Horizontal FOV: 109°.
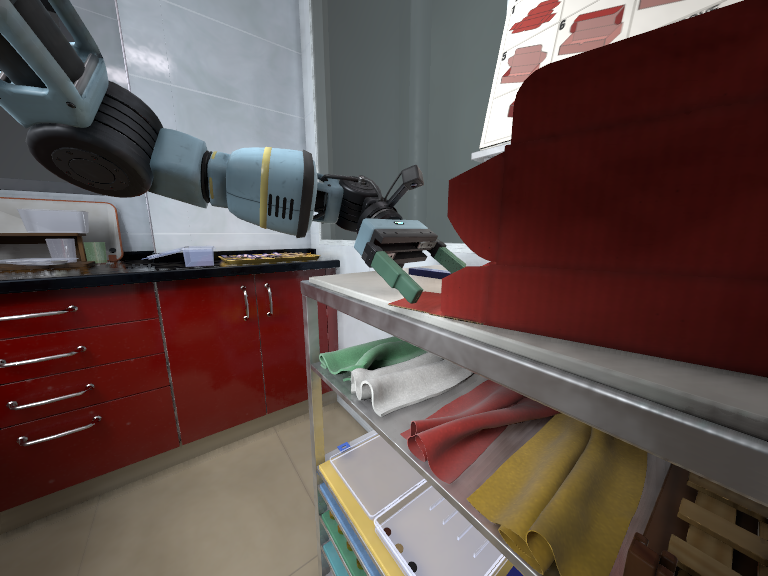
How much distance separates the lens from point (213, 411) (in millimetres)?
1138

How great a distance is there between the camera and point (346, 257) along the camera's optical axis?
127.9 cm

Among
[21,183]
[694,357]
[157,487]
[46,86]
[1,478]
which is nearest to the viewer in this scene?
[694,357]

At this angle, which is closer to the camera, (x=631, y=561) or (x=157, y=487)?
(x=631, y=561)

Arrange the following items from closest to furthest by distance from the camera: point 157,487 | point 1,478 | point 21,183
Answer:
point 1,478 → point 157,487 → point 21,183

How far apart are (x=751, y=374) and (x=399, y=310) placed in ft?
0.881

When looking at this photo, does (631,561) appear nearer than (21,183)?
Yes

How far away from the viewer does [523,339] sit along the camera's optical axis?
0.747ft

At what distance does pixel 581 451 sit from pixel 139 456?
138.5cm

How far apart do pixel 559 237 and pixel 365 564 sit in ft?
2.104

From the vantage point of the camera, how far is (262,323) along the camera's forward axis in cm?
120.3

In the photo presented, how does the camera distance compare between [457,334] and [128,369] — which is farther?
[128,369]

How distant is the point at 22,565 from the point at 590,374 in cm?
149.4

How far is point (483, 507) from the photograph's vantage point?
0.951ft

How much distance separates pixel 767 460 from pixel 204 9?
1871 millimetres

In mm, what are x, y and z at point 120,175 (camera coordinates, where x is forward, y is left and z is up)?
(307, 293, 125)

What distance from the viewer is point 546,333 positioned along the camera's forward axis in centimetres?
23.2

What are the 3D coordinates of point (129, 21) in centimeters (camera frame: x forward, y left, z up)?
(104.0, 95.8, 100.3)

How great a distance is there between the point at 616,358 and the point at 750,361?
65 millimetres

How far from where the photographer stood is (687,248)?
176mm

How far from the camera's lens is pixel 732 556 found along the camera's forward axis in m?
0.227

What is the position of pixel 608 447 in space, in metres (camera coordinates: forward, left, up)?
(0.355, -0.288, -0.205)

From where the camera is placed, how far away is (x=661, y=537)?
0.822 ft
